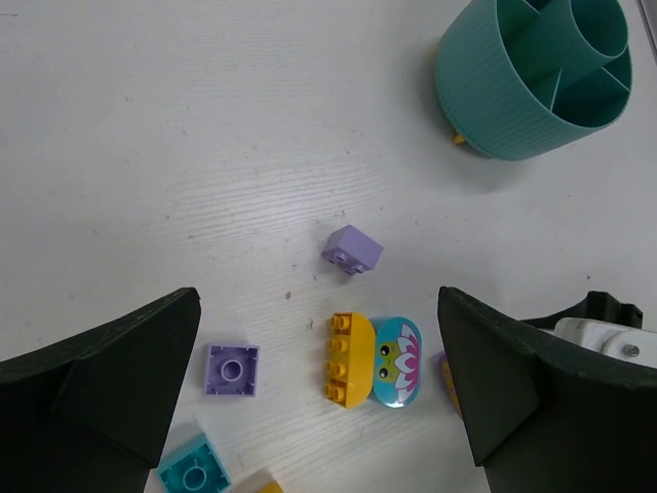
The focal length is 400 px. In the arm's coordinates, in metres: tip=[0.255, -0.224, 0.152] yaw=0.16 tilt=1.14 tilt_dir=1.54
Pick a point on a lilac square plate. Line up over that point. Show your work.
Lilac square plate: at (233, 368)
Going straight down, the gripper lands at: (247, 316)
Offset right in the image ≈ -0.010 m
Offset up in the image ≈ -0.033 m
Image right, in the arm's axes = (cos(yaw), sin(yaw)) = (cos(0.16), sin(0.16)) = (0.987, 0.159)
Image up, in the arm's axes = (-sin(yaw), cos(yaw)) = (-0.159, 0.987)
Move = offset right · image right + offset up · image up = -0.010 · (0.987, 0.159) + (-0.033) · (-0.159, 0.987) = (-0.005, -0.034) m
Goal = tip + move = (0.255, -0.224) + (-0.005, -0.034) = (0.250, -0.258) m
Distance to move = √((-0.005)² + (-0.034)²) = 0.034 m
Lined up before the move (within 0.02 m)? 0.034 ≥ 0.02, so no
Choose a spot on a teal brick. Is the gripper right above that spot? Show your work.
Teal brick: at (193, 473)
Going straight down, the gripper lands at: (247, 316)
Offset right in the image ≈ -0.031 m
Offset up in the image ≈ -0.093 m
Image right, in the arm's axes = (cos(yaw), sin(yaw)) = (cos(0.16), sin(0.16)) = (0.987, 0.159)
Image up, in the arm's axes = (-sin(yaw), cos(yaw)) = (-0.159, 0.987)
Move = offset right · image right + offset up · image up = -0.031 · (0.987, 0.159) + (-0.093) · (-0.159, 0.987) = (-0.016, -0.097) m
Goal = tip + move = (0.255, -0.224) + (-0.016, -0.097) = (0.239, -0.321) m
Distance to move = √((-0.016)² + (-0.097)²) = 0.098 m
Lined up (within 0.02 m)? 0.098 ≥ 0.02, so no
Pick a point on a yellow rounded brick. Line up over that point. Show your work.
Yellow rounded brick: at (348, 357)
Going straight down, the gripper lands at: (247, 316)
Offset right in the image ≈ 0.063 m
Offset up in the image ≈ -0.027 m
Image right, in the arm's axes = (cos(yaw), sin(yaw)) = (cos(0.16), sin(0.16)) = (0.987, 0.159)
Image up, in the arm's axes = (-sin(yaw), cos(yaw)) = (-0.159, 0.987)
Move = offset right · image right + offset up · image up = 0.063 · (0.987, 0.159) + (-0.027) · (-0.159, 0.987) = (0.066, -0.017) m
Goal = tip + move = (0.255, -0.224) + (0.066, -0.017) = (0.321, -0.241) m
Distance to move = √(0.066² + (-0.017)²) = 0.068 m
Lined up before the move (within 0.02 m)? 0.068 ≥ 0.02, so no
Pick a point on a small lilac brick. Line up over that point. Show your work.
Small lilac brick: at (351, 250)
Going straight down, the gripper lands at: (247, 316)
Offset right in the image ≈ 0.065 m
Offset up in the image ≈ 0.045 m
Image right, in the arm's axes = (cos(yaw), sin(yaw)) = (cos(0.16), sin(0.16)) = (0.987, 0.159)
Image up, in the arm's axes = (-sin(yaw), cos(yaw)) = (-0.159, 0.987)
Move = offset right · image right + offset up · image up = 0.065 · (0.987, 0.159) + 0.045 · (-0.159, 0.987) = (0.057, 0.055) m
Goal = tip + move = (0.255, -0.224) + (0.057, 0.055) = (0.312, -0.169) m
Distance to move = √(0.057² + 0.055²) = 0.079 m
Lined up before the move (within 0.02 m)? 0.079 ≥ 0.02, so no
